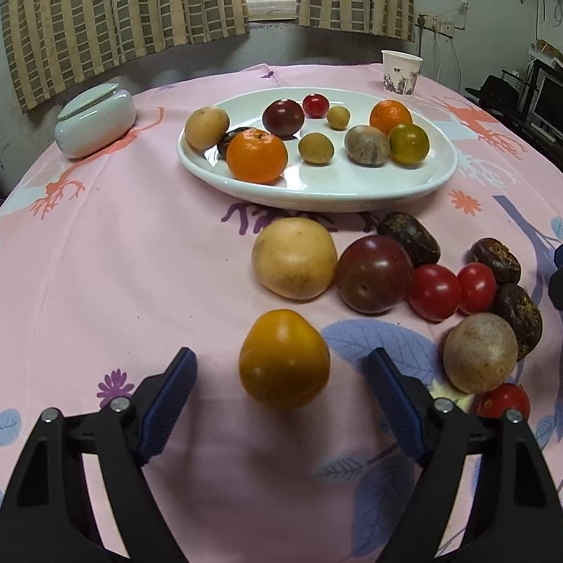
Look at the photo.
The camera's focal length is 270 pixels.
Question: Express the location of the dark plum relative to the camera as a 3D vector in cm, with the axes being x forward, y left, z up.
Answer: (11.9, -4.3, 0.2)

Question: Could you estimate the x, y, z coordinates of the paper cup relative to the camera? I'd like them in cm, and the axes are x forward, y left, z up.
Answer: (31.1, -19.7, 33.8)

